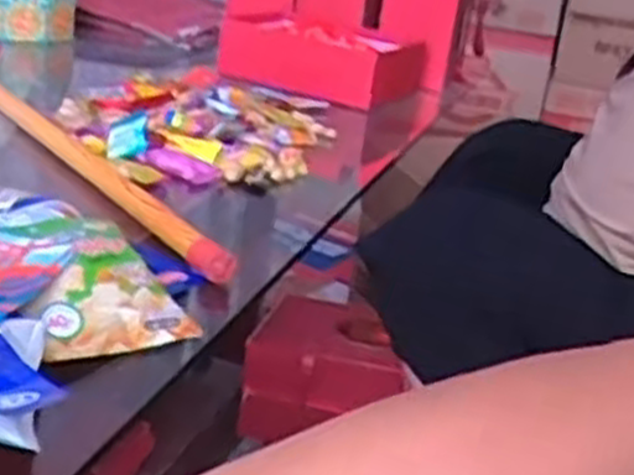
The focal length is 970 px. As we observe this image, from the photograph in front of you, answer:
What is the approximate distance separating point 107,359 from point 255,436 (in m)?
0.53

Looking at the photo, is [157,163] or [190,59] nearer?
[157,163]

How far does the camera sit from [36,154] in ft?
3.43

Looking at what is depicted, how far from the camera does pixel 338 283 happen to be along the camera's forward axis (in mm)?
1874

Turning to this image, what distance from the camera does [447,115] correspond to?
2.80m

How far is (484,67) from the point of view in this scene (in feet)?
8.51

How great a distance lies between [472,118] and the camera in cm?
279.7

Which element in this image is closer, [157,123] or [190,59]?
[157,123]

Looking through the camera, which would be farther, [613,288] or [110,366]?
[613,288]

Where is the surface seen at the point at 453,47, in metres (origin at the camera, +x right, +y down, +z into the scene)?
(0.236, -0.328, 1.666)

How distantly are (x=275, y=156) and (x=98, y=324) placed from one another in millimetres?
454

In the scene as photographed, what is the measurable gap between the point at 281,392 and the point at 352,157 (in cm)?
42.8

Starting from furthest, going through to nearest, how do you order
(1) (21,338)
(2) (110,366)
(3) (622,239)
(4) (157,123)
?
(4) (157,123)
(3) (622,239)
(2) (110,366)
(1) (21,338)

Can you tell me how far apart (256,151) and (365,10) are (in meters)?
0.69

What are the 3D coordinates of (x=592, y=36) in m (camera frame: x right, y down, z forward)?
(0.701, -0.512, 2.460)

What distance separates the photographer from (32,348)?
60.6cm

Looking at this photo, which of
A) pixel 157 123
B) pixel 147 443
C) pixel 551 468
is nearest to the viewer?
pixel 551 468

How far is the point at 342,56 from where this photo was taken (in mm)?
1454

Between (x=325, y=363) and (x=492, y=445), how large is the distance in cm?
82.8

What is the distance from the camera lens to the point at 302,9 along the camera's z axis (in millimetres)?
1707

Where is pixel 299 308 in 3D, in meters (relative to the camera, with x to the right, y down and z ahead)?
(-0.023, 0.090, 1.236)

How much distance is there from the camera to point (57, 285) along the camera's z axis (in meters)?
0.65

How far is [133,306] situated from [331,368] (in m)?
0.47
